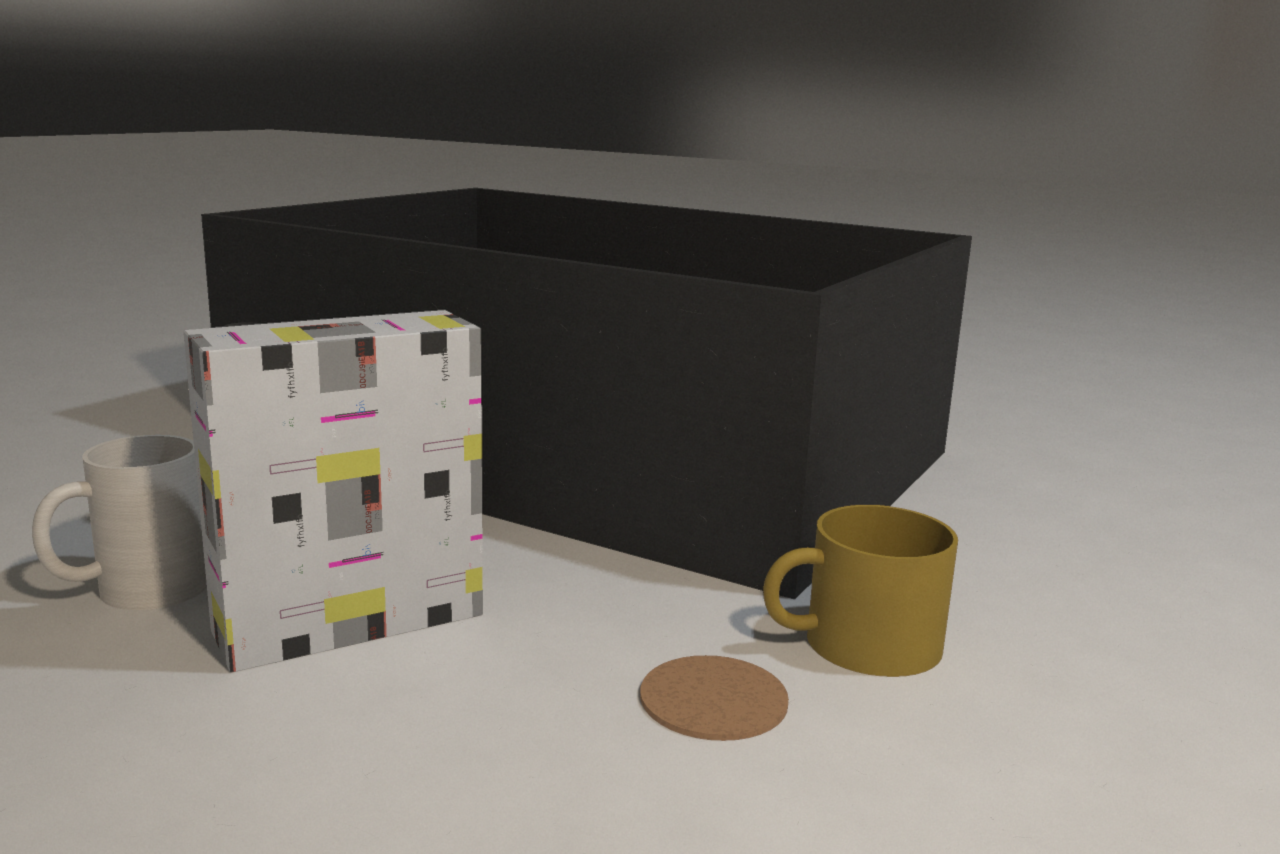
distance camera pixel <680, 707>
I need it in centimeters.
63.1
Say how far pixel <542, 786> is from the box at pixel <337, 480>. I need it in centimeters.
22.4
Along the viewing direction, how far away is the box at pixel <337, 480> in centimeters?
65.8
